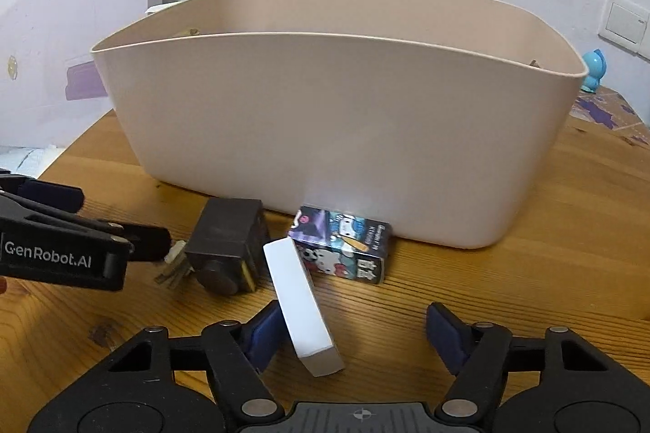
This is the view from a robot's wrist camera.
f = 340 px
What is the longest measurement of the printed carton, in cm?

5.3

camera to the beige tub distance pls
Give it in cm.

14.2

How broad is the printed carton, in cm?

3.4

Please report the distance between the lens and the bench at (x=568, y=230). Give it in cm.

21.8

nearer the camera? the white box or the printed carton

white box

